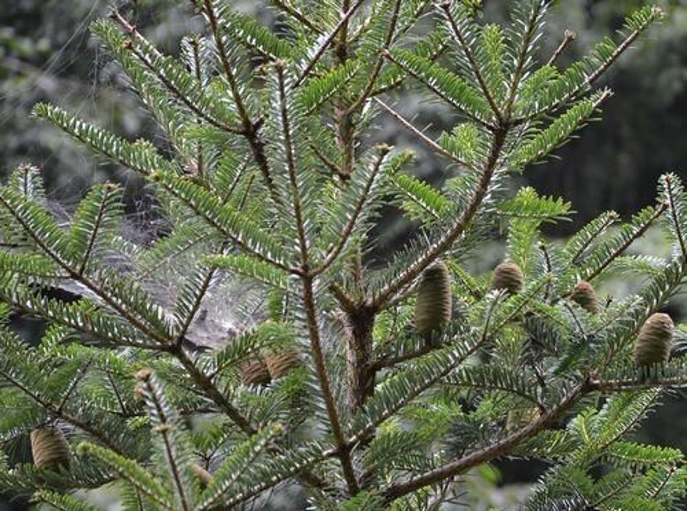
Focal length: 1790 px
**Longest visible extent of the immature cone at (433, 300)? (in m)**
0.08m

**Please work out how wide the immature cone at (433, 300) is. (in m)**
0.04m

**I'd like the distance from the camera to the immature cone at (433, 300). (in m)**
1.89m

**For the tree branch at (484, 453), is its width over 0.03m?**
no

